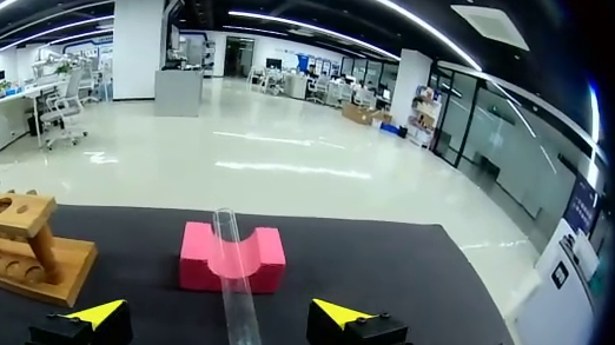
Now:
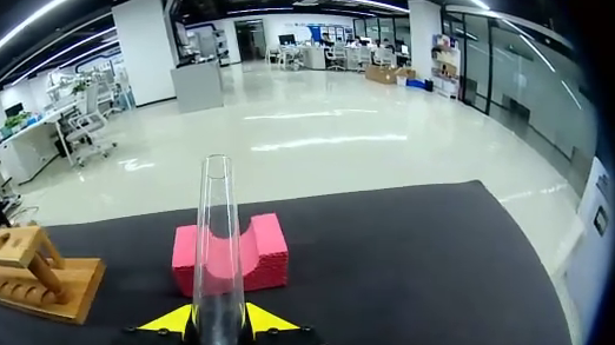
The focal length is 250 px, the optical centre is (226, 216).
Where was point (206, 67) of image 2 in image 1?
[191, 75]
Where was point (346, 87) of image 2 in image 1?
[321, 120]
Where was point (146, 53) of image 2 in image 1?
[136, 49]
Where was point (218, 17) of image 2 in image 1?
[213, 28]
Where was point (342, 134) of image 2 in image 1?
[308, 165]
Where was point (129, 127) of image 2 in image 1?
[101, 119]
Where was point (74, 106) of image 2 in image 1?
[55, 86]
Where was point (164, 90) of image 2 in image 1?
[144, 89]
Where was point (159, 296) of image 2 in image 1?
[156, 286]
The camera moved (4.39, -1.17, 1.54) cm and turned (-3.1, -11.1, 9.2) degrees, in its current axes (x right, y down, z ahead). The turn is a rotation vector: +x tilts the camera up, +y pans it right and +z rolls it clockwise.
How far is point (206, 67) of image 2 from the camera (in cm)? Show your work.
In image 1: (191, 75)
Lens distortion: too large to triangulate
Depth by eye ≈ 312.0 cm
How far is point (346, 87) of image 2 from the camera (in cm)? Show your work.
In image 1: (321, 120)
Lens distortion: too large to triangulate
Depth by eye ≈ 377.8 cm
